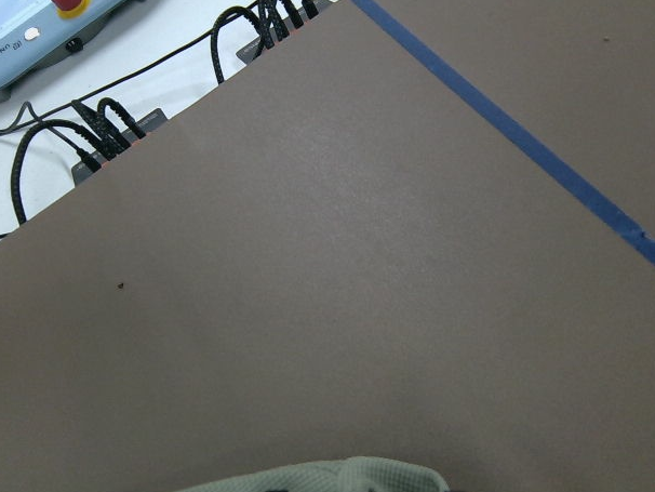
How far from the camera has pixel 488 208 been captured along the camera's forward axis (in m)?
0.249

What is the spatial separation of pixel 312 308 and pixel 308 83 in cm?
14.1

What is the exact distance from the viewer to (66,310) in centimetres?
27.3

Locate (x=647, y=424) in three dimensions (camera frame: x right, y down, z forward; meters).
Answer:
(0.128, 0.071, 0.199)

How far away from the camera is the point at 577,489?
19.5cm

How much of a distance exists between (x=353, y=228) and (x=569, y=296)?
10.5 centimetres

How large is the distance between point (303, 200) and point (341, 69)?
9.0cm

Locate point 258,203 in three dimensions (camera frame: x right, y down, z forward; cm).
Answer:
(-3.8, -2.3, 27.6)

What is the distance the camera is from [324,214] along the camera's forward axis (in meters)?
0.265

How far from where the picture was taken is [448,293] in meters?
0.236

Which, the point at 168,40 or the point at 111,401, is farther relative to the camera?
the point at 168,40

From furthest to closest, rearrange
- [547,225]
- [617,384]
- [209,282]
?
1. [209,282]
2. [547,225]
3. [617,384]

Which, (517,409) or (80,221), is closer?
(517,409)

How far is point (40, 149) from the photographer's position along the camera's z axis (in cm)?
46.6

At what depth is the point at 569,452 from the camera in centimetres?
20.0

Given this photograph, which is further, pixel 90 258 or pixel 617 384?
pixel 90 258

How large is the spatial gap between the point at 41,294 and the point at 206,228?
0.102m

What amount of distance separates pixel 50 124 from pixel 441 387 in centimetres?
31.9

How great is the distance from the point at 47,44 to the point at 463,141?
1.421 ft

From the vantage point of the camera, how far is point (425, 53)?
11.60 inches

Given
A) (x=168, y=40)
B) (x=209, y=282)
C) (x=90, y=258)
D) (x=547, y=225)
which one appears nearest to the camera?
(x=547, y=225)

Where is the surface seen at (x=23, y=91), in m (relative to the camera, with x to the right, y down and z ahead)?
(-0.309, -0.157, 0.504)

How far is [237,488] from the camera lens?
210 mm
